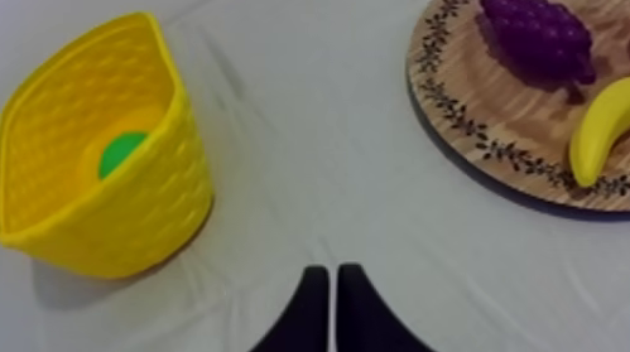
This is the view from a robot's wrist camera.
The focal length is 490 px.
Query: Which is closest to the camera between the yellow basket at pixel (142,223) and pixel (307,109)?
Result: The yellow basket at pixel (142,223).
Query: For this image, is pixel (588,80) less than 180 mm away from the camera? (yes/no)
Result: No.
Query: how far pixel (279,78) from the yellow basket at pixel (142,223)
Result: About 218 mm.
Query: For pixel (249,102) and pixel (424,78), how much farther from the camera is the first?
Result: About 73 mm.
